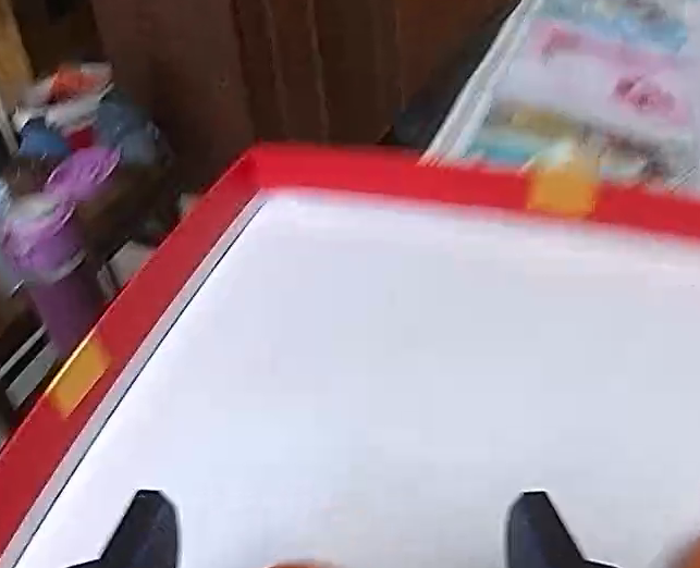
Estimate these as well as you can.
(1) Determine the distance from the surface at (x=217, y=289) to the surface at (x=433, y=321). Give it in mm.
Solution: about 85 millimeters
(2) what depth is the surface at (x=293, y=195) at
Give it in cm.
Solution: about 29.6 centimeters
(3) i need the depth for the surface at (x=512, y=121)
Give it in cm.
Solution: about 35.7 centimeters
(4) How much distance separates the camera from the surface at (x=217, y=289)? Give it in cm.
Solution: about 25.7 centimeters
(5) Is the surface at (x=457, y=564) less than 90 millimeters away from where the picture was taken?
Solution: no
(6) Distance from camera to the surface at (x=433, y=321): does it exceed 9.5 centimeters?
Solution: yes
